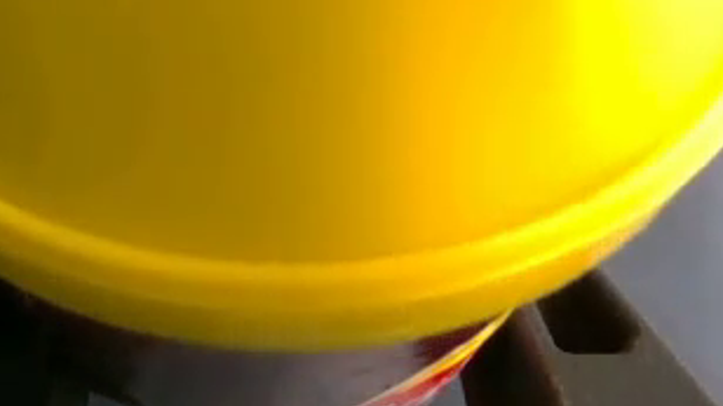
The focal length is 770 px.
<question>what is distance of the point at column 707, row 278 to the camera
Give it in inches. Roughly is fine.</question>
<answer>11 in</answer>
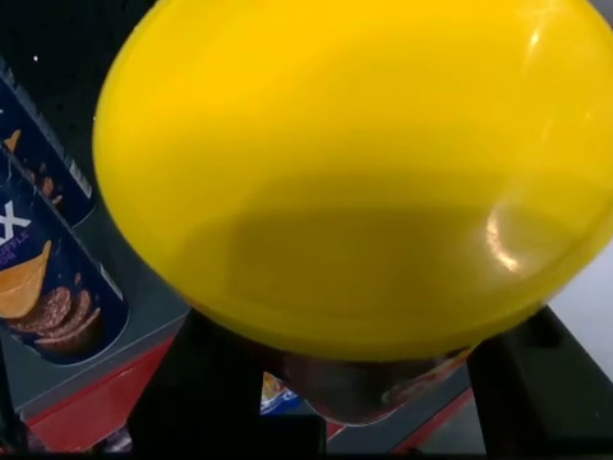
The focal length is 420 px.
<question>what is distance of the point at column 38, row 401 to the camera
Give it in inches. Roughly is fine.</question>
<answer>11 in</answer>
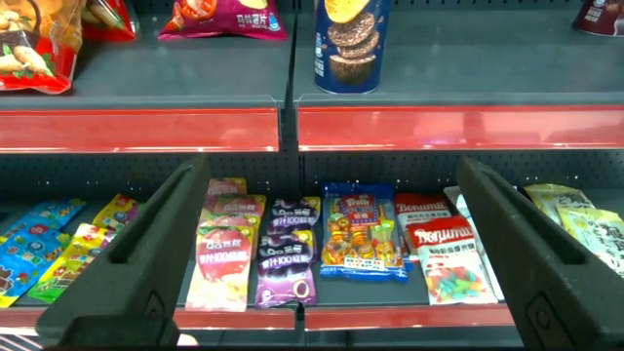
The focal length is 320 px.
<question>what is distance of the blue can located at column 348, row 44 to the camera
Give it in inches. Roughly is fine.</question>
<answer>10 in</answer>
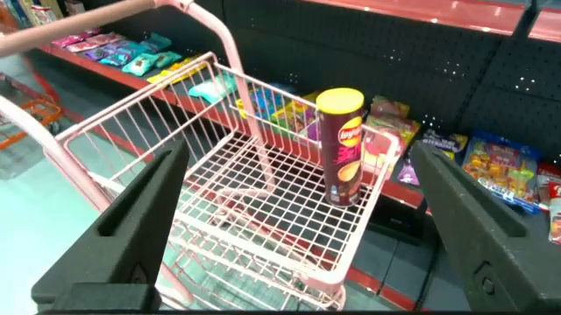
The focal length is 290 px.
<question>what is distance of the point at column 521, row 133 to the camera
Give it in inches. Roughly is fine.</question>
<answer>30 in</answer>
